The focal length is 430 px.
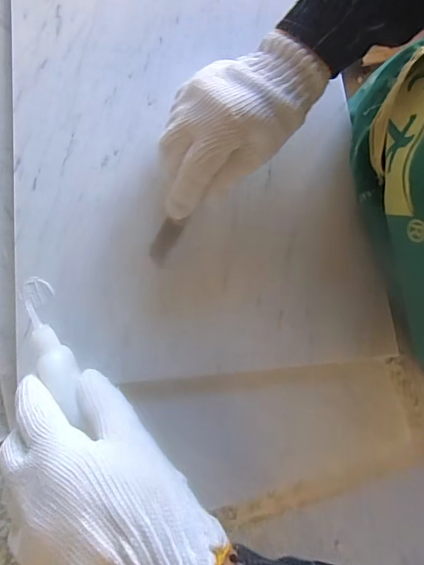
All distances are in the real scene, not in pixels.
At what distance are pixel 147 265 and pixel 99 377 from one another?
0.332ft

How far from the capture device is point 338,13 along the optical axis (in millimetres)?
281

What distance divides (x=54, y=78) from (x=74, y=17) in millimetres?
68

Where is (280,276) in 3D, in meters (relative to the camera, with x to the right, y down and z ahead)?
(0.053, -0.009, 0.382)

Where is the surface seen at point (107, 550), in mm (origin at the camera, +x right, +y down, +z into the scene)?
(-54, 126, 234)

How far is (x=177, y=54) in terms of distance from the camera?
0.37 metres

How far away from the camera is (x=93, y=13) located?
1.167 feet

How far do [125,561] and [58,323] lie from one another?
163mm

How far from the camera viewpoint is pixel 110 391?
0.971 feet

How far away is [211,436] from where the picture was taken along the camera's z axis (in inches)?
14.70

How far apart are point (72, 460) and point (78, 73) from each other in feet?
0.99

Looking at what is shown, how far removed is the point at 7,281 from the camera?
0.34 metres

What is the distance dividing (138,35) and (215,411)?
336 mm

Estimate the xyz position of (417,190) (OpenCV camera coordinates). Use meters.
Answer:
(0.116, -0.057, 0.265)

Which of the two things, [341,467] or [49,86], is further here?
[341,467]

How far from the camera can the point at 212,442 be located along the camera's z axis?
373mm

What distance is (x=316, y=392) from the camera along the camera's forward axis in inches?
15.39

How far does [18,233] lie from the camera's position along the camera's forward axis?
335 mm

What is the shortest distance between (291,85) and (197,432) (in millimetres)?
275

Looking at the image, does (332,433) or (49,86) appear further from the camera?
(332,433)
